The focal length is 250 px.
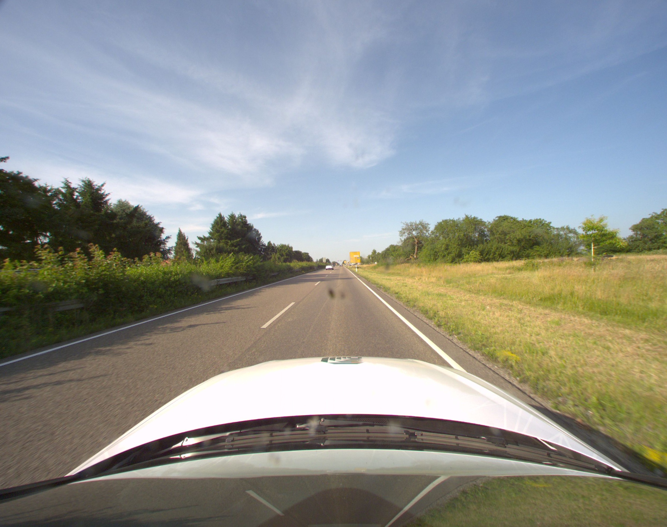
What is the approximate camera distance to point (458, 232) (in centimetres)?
3931

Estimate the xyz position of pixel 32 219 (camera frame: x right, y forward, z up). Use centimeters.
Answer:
(-2698, 2202, 368)

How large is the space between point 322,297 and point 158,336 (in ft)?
21.8

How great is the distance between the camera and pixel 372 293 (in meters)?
12.5

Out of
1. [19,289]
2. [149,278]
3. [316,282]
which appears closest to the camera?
[19,289]

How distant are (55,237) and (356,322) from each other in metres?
32.8

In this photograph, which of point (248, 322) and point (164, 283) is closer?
point (248, 322)

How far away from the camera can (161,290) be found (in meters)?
9.02

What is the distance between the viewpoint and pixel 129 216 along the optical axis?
31.0m

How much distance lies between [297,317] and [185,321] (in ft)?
10.1

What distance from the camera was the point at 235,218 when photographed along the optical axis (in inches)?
2856

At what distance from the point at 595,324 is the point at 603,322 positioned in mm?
252

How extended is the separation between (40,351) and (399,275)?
26.7 metres

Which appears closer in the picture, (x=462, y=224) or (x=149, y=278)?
(x=149, y=278)

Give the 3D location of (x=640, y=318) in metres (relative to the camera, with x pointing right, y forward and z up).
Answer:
(6.93, 5.72, -1.28)

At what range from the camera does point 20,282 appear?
5.42m

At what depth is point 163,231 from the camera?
3558 centimetres

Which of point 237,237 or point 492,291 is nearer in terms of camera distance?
point 492,291

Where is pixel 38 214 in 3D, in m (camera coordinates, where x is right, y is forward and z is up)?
(-25.22, 20.98, 3.89)

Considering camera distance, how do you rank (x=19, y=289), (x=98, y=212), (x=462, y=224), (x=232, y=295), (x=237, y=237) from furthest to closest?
(x=237, y=237) → (x=462, y=224) → (x=98, y=212) → (x=232, y=295) → (x=19, y=289)

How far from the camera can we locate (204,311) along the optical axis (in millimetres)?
8416

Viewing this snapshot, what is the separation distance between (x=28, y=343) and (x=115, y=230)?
3082 centimetres

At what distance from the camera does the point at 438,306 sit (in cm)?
828
